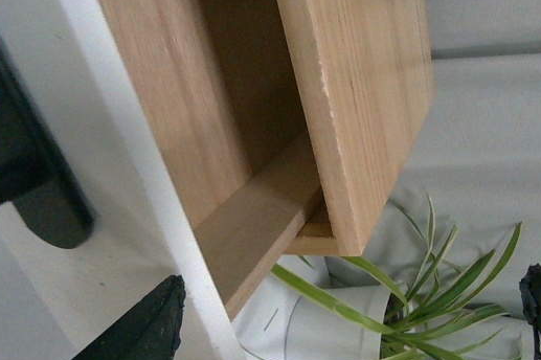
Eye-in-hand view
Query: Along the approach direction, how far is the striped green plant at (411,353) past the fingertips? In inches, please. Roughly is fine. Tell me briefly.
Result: Roughly 9 inches.
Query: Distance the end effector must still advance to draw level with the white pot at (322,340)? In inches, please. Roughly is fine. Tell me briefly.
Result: 10 inches in the pointing direction.
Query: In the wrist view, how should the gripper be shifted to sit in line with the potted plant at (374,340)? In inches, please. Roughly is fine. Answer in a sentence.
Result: Move 3 inches right and 12 inches down to align with the potted plant at (374,340).
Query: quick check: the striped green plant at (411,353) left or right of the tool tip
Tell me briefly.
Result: From what I can see, right.
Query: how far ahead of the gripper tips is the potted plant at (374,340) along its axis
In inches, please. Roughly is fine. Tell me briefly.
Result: Roughly 9 inches.
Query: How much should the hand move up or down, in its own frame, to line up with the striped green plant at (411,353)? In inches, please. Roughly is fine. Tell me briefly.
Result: Go 12 inches down.
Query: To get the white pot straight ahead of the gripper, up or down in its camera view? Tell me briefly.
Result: It's down.
